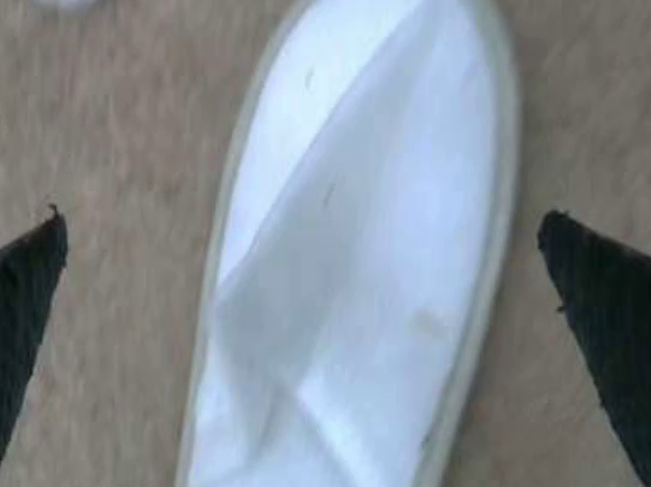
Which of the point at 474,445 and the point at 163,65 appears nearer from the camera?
the point at 474,445

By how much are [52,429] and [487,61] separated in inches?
8.00

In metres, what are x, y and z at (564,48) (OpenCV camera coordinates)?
(0.085, -0.053, 0.216)

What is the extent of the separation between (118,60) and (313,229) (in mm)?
134

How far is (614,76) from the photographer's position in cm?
21.1

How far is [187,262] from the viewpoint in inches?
9.23

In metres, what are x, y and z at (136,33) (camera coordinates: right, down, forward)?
(-0.090, -0.075, 0.264)

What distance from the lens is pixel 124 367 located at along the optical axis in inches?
9.12

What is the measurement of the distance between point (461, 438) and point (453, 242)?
0.163 feet

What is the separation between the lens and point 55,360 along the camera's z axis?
240 millimetres

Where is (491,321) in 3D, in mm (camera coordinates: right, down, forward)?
(55, 20, 204)

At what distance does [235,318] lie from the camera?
193 mm

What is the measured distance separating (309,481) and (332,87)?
0.098m

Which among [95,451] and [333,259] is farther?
[95,451]

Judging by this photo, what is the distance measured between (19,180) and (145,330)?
94mm

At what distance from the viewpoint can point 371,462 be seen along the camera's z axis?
186mm

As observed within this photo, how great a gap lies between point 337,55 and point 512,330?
91 millimetres

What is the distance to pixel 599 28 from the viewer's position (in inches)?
8.47

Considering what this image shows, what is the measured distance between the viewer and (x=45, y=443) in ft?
0.766

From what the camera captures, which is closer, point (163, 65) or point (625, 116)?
point (625, 116)

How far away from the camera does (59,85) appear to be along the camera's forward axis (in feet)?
0.885
